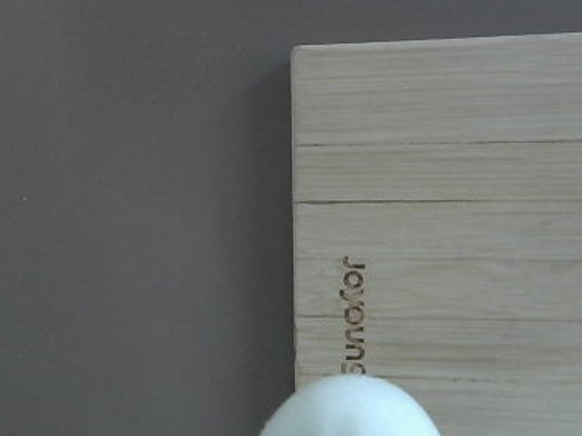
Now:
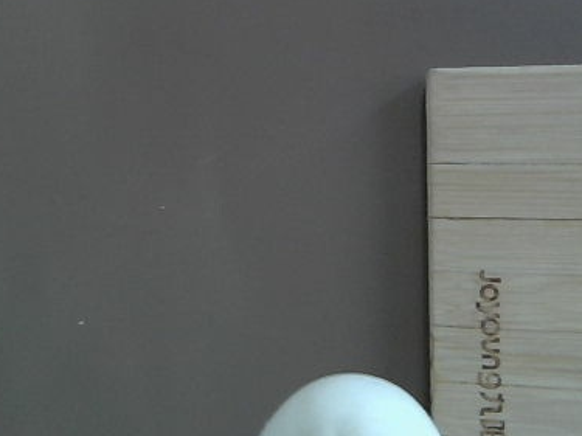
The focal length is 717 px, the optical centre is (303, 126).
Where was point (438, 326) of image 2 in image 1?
[301, 316]
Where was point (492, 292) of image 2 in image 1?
[356, 279]
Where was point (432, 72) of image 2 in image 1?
[296, 49]
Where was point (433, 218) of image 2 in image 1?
[297, 203]
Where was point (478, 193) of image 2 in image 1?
[342, 175]
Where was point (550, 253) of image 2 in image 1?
[415, 237]
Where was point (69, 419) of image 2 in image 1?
out of view
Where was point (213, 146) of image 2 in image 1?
[75, 132]
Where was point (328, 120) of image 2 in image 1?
[194, 102]
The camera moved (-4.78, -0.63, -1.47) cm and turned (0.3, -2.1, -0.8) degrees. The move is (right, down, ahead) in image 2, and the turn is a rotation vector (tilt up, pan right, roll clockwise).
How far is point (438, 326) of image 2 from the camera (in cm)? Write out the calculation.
Same point in image 1: (301, 316)
Lens distortion: small
Without the rotation = (301, 316) rotated by (-0.3, 2.1, 0.8) degrees = (325, 320)
Shift in x = 325 - 438 = -113 px
Pixels from centre = 325 - 303 = 22 px
Depth = (focal length * move right - pixels from centre * move ahead) / shift = (717 * (-4.78) - 22 * (-1.47)) / (-113) = (-3427.26 - (-32.34)) / (-113) = -3394.92 / (-113) = 30.0 cm
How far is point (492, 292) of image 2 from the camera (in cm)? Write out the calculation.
Same point in image 1: (356, 279)
Lens distortion: small
Without the rotation = (356, 279) rotated by (-0.3, 2.1, 0.8) degrees = (380, 284)
Shift in x = 380 - 492 = -112 px
Pixels from centre = 380 - 303 = 77 px
Depth = (focal length * move right - pixels from centre * move ahead) / shift = (717 * (-4.78) - 77 * (-1.47)) / (-112) = (-3427.26 - (-113.19)) / (-112) = -3314.07 / (-112) = 29.6 cm
